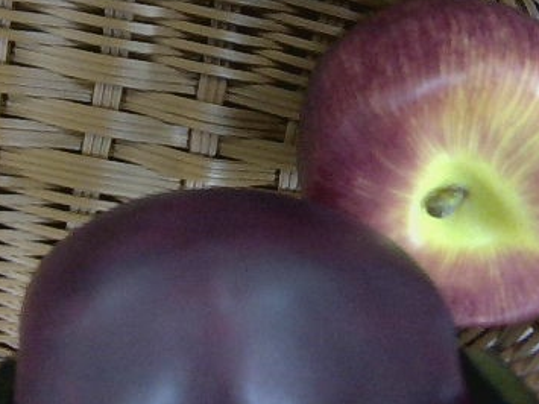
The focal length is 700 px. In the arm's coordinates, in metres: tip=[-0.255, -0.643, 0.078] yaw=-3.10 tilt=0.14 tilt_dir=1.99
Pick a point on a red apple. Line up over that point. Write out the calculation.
Red apple: at (462, 132)
Spot straight below the gripper: (218, 255)
Offset right in the image ≈ 0.048 m
Offset up in the image ≈ 0.054 m
Image right, in the arm's axes = (cos(yaw), sin(yaw)) = (cos(-3.10), sin(-3.10)) = (-0.999, -0.042)
Image up, in the arm's axes = (-sin(yaw), cos(yaw)) = (0.042, -0.999)
Move = offset right × image right + offset up × image up = 0.048 × (-0.999, -0.042) + 0.054 × (0.042, -0.999) = (-0.046, -0.056) m
Goal = tip + move = (-0.255, -0.643) + (-0.046, -0.056) = (-0.301, -0.699) m
Distance to move = √((-0.046)² + (-0.056)²) = 0.072 m
Lined up already (within 0.02 m)? 0.072 ≥ 0.02, so no
